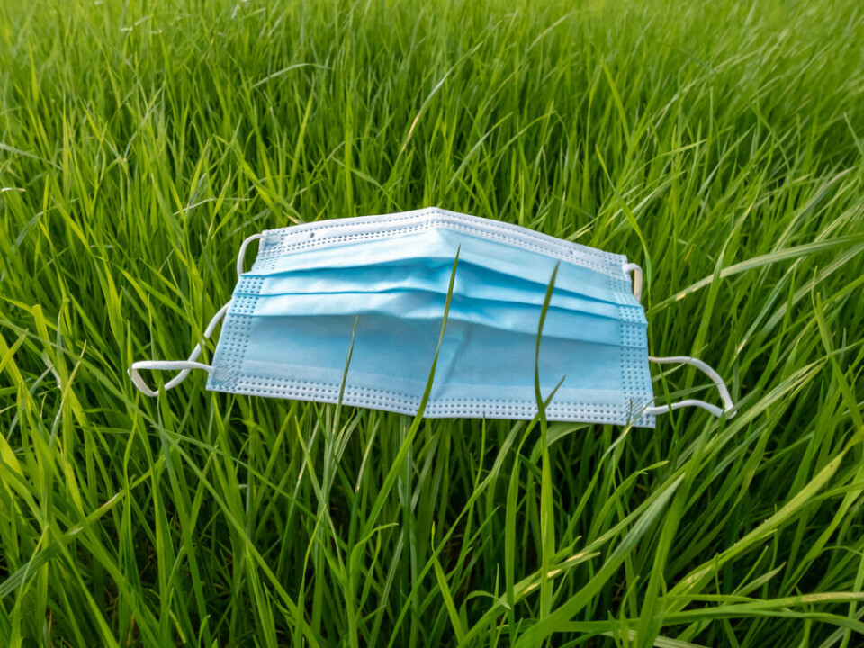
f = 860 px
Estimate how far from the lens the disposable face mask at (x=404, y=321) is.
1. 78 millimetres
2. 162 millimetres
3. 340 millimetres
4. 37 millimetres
3. 340 millimetres
